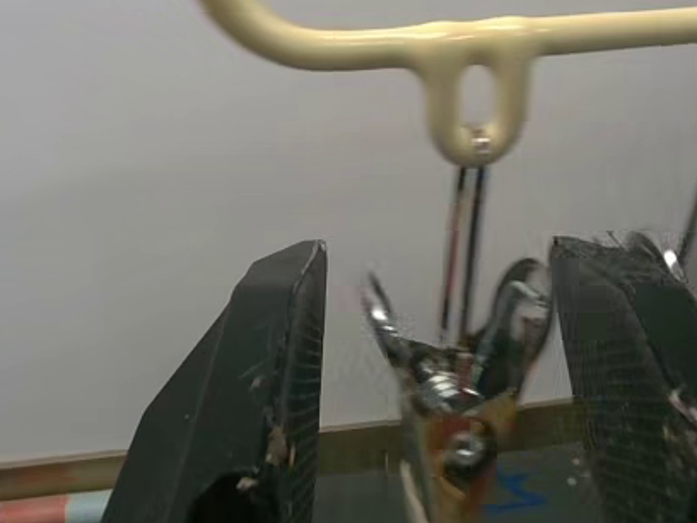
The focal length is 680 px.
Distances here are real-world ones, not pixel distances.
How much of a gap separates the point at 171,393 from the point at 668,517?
0.05m

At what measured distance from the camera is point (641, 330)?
0.07 m

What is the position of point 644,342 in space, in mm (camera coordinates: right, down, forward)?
(31, 8, 69)

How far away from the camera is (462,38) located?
0.12m

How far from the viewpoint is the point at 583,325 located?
0.09 m

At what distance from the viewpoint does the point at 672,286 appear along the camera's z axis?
7.7 cm

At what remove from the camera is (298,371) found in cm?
7.6

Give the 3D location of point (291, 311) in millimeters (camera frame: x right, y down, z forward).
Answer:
(-7, 6, 78)

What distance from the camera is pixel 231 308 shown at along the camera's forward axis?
8.0 centimetres

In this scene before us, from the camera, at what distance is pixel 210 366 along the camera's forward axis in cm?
7.2

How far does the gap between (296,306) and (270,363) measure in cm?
1.1

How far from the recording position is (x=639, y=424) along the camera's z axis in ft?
0.23

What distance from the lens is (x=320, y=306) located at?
99mm

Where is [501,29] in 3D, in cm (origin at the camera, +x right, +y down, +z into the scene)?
(2.9, -4.4, 12.3)

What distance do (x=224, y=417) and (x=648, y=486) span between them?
1.71 inches
